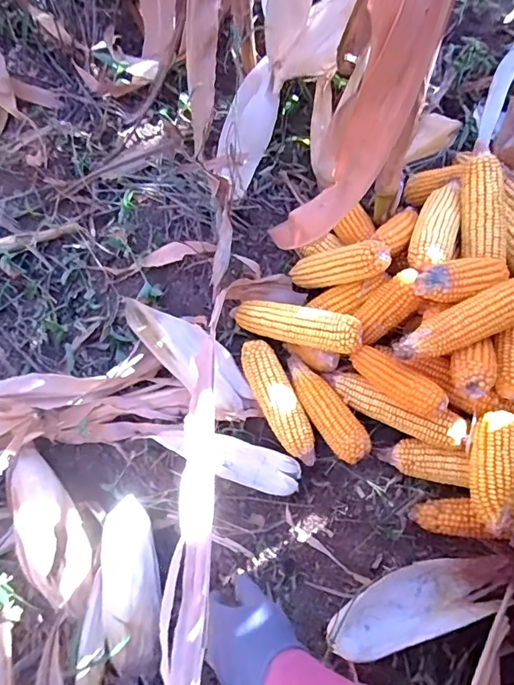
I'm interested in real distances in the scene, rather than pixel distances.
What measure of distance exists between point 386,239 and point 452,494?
1.073 ft

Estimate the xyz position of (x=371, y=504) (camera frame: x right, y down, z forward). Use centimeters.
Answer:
(14.7, 20.9, 60.8)

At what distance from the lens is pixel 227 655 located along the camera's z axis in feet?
1.412

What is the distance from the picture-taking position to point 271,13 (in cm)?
66.0

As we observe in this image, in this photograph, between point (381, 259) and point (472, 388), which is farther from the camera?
point (381, 259)

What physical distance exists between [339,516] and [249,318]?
0.287 meters

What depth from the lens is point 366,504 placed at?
0.611 m

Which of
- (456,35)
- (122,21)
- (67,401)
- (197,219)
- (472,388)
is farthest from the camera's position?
(122,21)

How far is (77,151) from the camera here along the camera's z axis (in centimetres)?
79.8

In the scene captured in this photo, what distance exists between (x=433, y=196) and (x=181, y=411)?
1.497ft

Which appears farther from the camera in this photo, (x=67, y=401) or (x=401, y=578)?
(x=67, y=401)

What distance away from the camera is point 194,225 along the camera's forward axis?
718mm

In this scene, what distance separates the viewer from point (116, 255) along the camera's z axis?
0.744m

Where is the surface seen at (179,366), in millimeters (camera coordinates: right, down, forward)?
(-105, 32, 635)

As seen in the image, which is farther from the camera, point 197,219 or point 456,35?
point 456,35

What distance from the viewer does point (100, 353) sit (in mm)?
735

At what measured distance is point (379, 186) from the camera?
60.5 centimetres

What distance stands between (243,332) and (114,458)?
277 mm

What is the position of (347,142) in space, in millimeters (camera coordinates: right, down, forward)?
(84, -185, 437)

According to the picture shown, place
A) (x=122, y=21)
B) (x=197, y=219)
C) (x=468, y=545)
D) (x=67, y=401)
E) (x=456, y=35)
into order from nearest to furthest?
(x=468, y=545) < (x=67, y=401) < (x=197, y=219) < (x=456, y=35) < (x=122, y=21)

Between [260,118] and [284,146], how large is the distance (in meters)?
0.075

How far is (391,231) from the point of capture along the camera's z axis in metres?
0.622

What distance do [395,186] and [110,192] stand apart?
44.9 centimetres
